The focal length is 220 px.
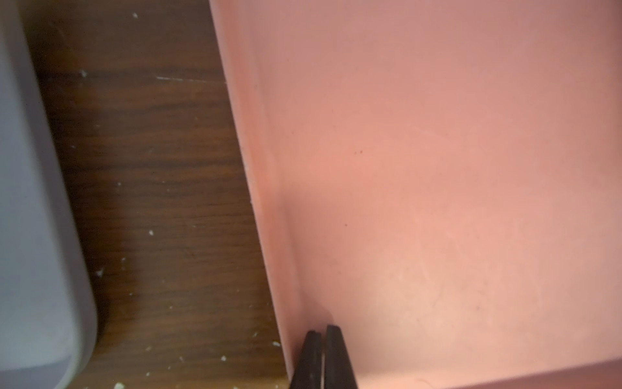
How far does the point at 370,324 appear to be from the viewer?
91 mm

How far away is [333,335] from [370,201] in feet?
0.17

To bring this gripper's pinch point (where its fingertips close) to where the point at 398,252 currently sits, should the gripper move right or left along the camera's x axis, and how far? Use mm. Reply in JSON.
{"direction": "right", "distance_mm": 36}

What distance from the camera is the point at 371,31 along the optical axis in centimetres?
8.5

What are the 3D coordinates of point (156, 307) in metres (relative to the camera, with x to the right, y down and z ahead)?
(-0.068, 0.042, 0.096)

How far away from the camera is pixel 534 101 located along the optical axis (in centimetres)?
8.6

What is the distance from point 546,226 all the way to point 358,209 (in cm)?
7.9

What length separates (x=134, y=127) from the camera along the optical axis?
0.09m

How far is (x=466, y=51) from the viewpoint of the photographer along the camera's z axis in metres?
0.09

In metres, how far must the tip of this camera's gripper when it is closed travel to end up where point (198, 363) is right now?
0.05

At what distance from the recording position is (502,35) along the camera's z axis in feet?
0.28

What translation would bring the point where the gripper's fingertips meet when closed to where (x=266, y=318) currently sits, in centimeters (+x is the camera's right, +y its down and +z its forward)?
(-2.0, -0.3, 0.1)

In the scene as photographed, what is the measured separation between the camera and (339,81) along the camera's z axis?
0.09 m

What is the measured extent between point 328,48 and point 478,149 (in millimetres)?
71

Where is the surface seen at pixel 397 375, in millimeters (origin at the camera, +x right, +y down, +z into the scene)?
(37, 69, 94)

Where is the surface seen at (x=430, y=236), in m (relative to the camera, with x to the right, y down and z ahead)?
(0.049, 0.012, 0.089)

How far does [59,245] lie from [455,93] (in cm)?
16.1

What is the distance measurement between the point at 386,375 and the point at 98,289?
131 mm

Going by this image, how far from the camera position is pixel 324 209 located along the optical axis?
8.8 cm

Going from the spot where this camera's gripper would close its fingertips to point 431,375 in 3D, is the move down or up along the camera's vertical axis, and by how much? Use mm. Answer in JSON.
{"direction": "down", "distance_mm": 18}

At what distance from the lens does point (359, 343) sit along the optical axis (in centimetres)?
9.3

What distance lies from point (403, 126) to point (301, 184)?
4.7 centimetres
